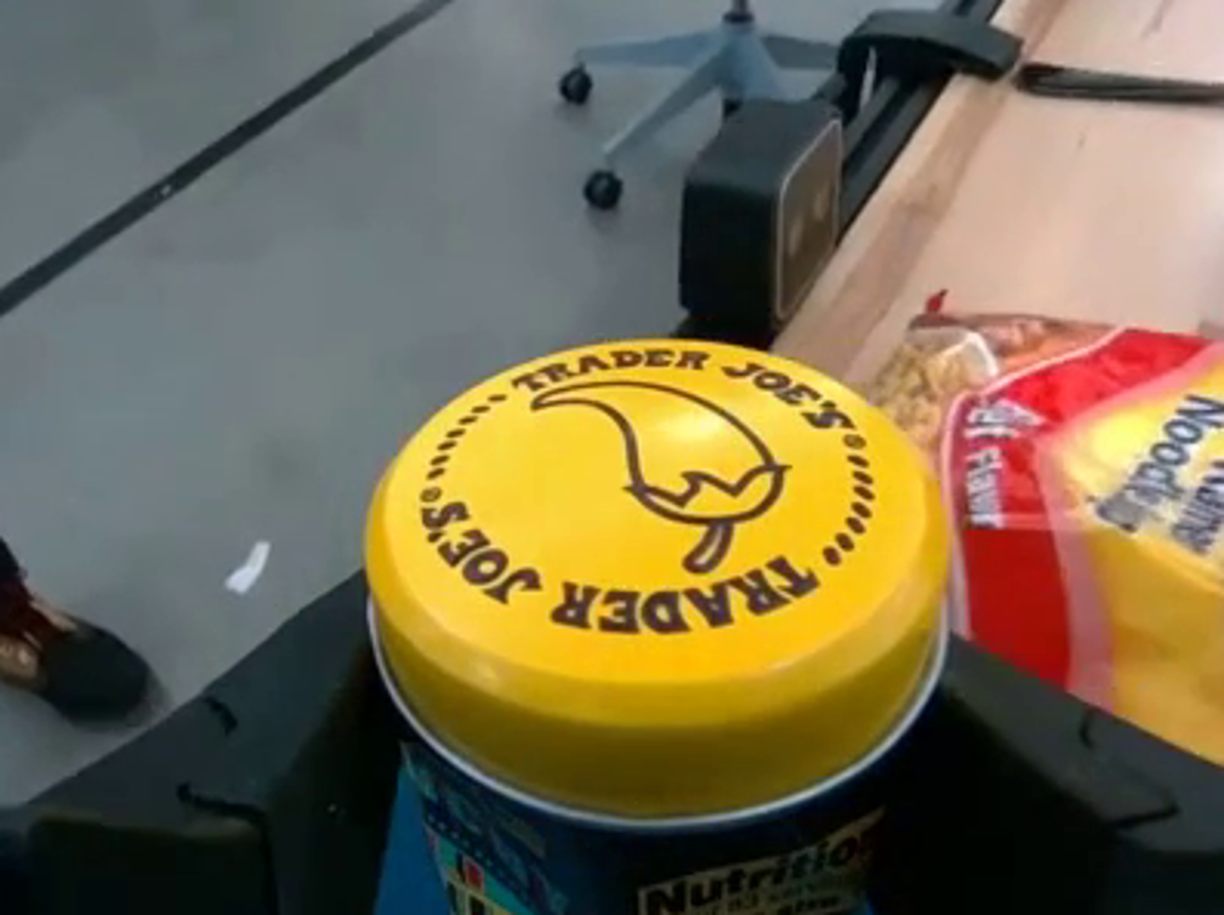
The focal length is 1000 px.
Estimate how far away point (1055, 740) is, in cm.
6.7
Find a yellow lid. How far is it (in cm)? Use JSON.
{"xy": [655, 540], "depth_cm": 7.5}
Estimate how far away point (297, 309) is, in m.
1.641
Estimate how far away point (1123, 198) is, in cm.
31.1
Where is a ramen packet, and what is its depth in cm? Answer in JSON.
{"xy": [1203, 479], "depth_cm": 17.6}
